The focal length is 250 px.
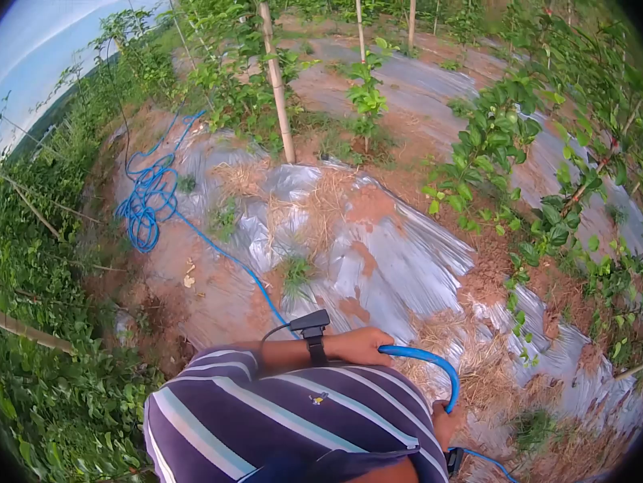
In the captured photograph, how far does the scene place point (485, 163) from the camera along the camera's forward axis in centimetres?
93.3

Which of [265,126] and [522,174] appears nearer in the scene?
[522,174]

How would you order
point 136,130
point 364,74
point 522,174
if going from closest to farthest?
1. point 364,74
2. point 522,174
3. point 136,130

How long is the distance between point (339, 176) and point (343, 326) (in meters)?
0.92

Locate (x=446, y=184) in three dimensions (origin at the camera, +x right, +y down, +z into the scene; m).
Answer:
(0.634, -0.283, 1.123)

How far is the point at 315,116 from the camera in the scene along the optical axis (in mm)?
1855

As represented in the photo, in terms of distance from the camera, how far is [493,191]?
53.60 inches

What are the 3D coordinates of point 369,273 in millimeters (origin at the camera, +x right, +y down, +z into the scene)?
(270, 180, 1382)

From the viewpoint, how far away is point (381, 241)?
1413mm

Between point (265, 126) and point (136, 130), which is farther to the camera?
point (136, 130)

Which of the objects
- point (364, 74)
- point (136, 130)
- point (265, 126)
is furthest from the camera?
point (136, 130)

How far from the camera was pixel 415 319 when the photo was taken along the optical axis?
1.22 metres

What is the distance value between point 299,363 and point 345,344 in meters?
0.09

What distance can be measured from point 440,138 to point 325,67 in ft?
4.70

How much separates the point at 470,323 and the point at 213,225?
1.79 meters

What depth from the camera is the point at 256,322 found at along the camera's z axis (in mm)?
1429

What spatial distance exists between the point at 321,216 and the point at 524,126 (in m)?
1.25

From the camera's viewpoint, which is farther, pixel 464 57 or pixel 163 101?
pixel 163 101

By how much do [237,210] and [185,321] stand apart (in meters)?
0.88

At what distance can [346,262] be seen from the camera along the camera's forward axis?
4.666ft

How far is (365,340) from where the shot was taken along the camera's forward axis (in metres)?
0.42

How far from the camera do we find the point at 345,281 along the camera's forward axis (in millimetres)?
1387

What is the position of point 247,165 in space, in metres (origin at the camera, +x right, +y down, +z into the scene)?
(-0.584, -0.597, 1.843)
